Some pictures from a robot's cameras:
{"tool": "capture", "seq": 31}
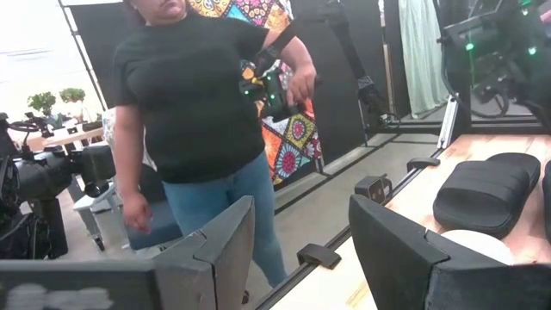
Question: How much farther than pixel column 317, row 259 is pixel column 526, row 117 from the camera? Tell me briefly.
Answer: About 29 cm further away.

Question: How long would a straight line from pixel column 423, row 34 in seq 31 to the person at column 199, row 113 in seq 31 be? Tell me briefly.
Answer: Roughly 359 cm in a straight line.

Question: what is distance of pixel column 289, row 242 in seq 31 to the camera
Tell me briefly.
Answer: Somewhere near 193 cm.

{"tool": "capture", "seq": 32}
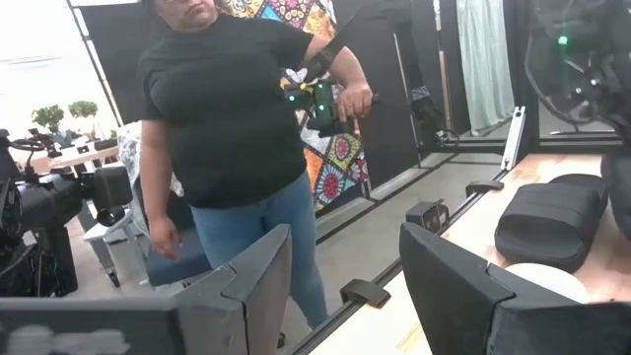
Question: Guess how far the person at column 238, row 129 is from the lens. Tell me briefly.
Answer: It's 80 cm away.

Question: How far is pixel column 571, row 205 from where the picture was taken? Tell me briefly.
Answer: It's about 38 cm away.

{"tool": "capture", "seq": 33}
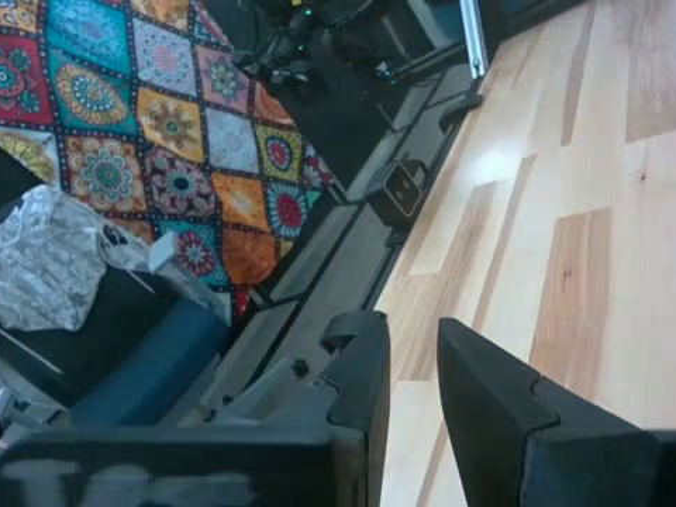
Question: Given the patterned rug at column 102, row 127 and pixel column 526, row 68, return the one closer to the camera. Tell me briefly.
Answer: pixel column 526, row 68

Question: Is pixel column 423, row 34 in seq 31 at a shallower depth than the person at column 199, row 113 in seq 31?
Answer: No.

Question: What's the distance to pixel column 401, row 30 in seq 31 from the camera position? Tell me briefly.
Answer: It's 337 cm away.

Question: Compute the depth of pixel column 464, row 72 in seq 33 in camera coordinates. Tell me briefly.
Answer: That's 70 cm.

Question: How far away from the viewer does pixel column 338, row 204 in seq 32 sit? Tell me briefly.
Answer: Roughly 276 cm.

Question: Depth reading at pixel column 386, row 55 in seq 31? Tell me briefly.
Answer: That's 343 cm.

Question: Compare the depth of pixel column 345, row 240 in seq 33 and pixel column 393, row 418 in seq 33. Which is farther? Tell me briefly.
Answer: Pixel column 345, row 240 in seq 33, by depth.

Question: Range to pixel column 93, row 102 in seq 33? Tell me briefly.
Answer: Maybe 194 cm.

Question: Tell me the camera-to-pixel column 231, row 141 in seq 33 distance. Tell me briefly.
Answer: About 241 cm.

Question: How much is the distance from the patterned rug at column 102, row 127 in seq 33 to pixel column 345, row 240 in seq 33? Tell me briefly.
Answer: I'd say 128 cm.

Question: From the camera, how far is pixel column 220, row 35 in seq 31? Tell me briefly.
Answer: Roughly 72 cm from the viewpoint.

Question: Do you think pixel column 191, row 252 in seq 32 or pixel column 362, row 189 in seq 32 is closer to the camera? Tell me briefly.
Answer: I'd say pixel column 191, row 252 in seq 32.

